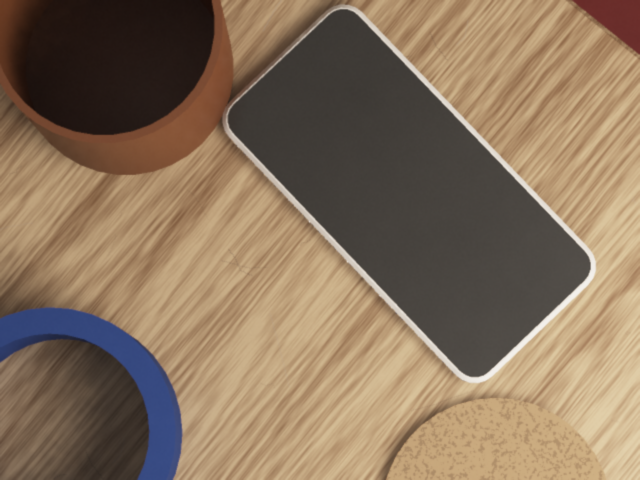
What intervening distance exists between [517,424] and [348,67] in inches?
6.22

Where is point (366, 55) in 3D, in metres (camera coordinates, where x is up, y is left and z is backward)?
(0.074, -0.019, -1.091)

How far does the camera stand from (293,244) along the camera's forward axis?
109.3 centimetres

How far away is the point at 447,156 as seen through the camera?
1.09 metres

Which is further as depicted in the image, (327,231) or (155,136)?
(327,231)

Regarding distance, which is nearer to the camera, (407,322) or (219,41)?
(219,41)

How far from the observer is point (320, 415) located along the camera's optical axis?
108.8cm

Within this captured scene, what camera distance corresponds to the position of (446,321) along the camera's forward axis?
1082 millimetres

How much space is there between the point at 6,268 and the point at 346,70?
0.16 metres

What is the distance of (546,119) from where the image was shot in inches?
43.19

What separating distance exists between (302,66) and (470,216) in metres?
0.09

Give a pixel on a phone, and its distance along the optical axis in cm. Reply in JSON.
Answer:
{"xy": [409, 193], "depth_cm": 108.7}

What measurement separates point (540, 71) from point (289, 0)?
0.11m

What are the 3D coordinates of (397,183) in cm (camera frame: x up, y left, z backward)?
(2.3, -3.1, -108.7)

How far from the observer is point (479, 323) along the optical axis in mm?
1082

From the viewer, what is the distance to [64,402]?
3.571 ft

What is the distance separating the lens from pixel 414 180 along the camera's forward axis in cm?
108.7
